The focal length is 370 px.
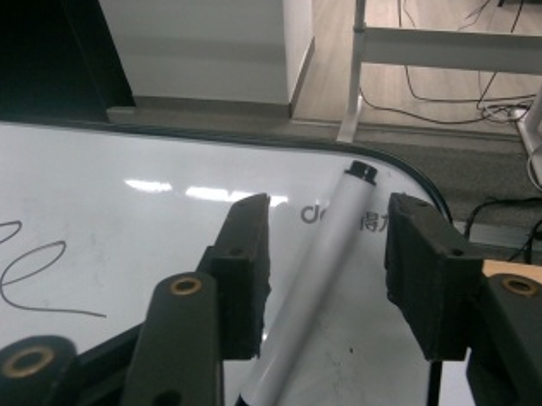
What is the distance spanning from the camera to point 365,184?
113mm

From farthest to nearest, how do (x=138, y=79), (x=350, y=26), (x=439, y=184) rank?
(x=350, y=26) > (x=138, y=79) > (x=439, y=184)

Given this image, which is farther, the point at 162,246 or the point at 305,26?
the point at 305,26

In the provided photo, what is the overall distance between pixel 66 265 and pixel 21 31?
1242 millimetres

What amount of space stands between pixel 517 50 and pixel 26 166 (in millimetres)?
1675

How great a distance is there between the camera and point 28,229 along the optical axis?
5.42 inches

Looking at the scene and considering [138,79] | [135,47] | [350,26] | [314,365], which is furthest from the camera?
[350,26]

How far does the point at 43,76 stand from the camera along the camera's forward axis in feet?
3.831

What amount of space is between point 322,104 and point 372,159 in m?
1.759

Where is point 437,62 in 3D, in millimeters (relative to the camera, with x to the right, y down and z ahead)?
(665, -559, 1442)

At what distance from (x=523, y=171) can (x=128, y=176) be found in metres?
1.635

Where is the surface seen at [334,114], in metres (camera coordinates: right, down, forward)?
(0.300, -0.414, 1.729)

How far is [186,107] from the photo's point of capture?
5.848 feet

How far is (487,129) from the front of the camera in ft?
5.191

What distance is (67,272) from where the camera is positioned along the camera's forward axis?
133mm

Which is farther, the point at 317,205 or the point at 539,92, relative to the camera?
the point at 539,92

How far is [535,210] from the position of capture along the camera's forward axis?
4.088 feet

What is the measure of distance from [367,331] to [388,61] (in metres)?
1.566

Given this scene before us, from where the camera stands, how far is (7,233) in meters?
0.139

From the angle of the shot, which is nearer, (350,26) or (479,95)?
(479,95)

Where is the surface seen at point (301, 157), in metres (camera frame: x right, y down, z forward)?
(0.010, -0.015, 0.119)

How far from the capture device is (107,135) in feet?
0.441

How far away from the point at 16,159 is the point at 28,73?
1.226m
